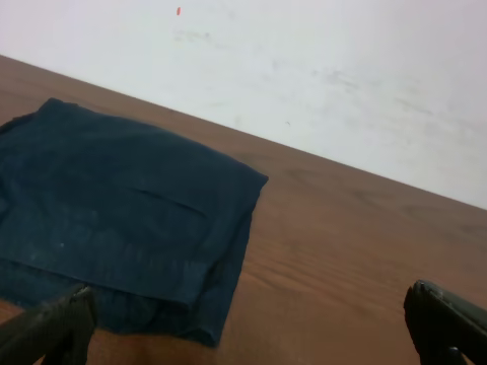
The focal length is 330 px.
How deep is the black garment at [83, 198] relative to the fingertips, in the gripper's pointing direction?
17.6 cm along the approach axis.
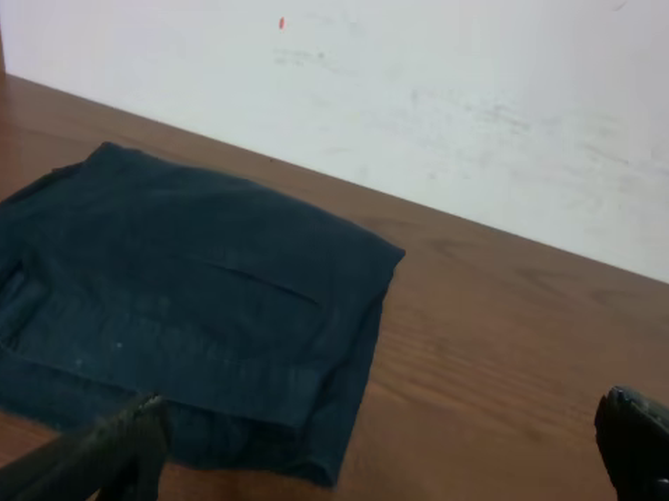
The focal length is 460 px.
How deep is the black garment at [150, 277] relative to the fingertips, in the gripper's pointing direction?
17.4 cm along the approach axis.
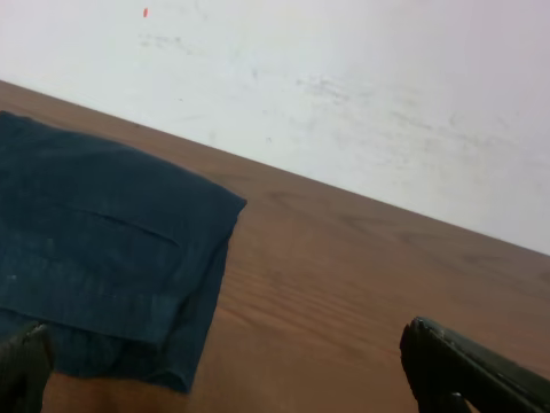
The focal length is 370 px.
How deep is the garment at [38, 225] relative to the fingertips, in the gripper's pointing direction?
17.4 cm along the approach axis.
